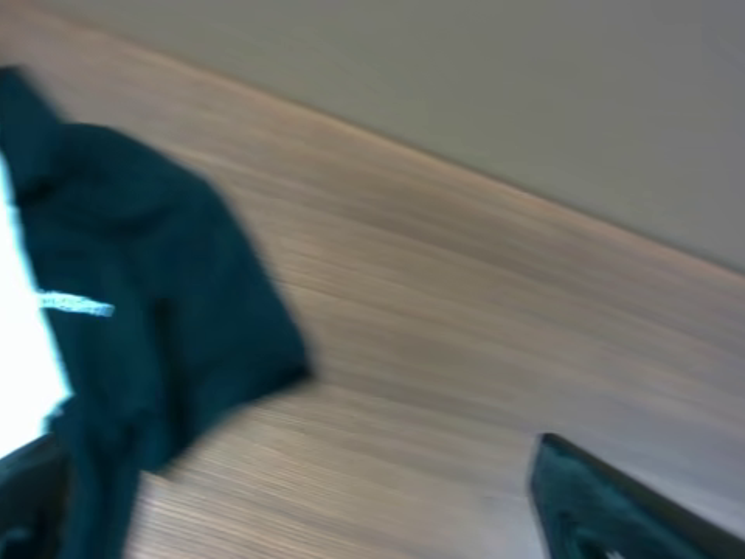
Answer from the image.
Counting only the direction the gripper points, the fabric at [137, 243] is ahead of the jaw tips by 9.9 inches.
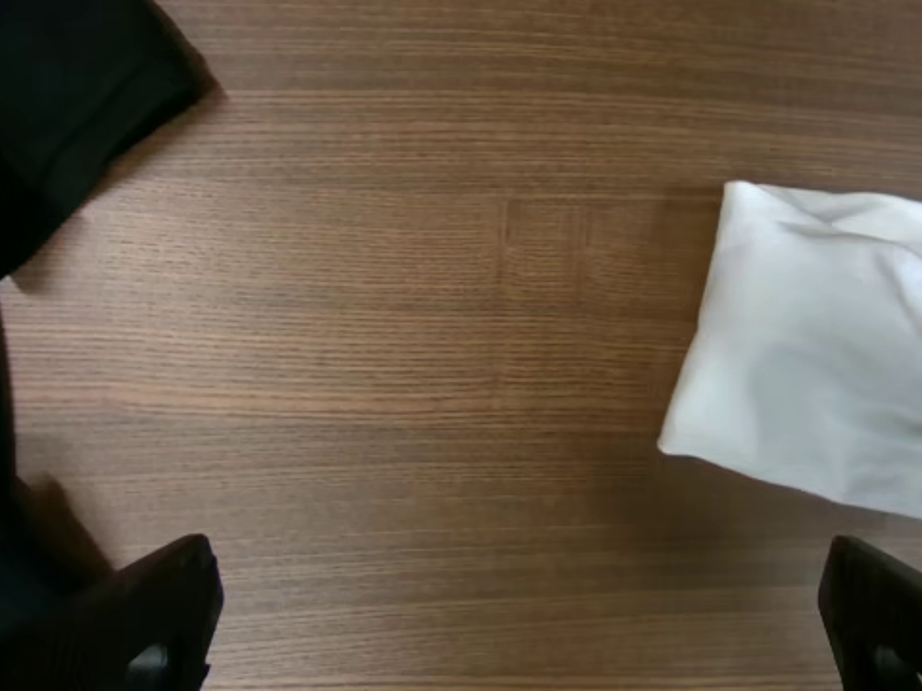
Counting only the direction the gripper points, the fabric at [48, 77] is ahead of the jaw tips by 7.4 inches.
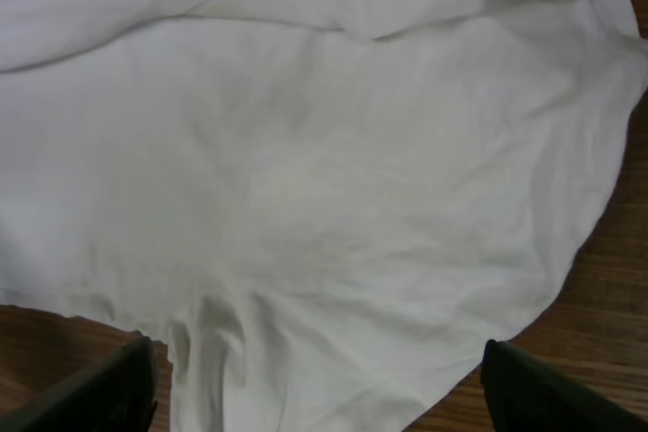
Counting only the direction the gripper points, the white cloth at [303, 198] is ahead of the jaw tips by 5.3 inches.
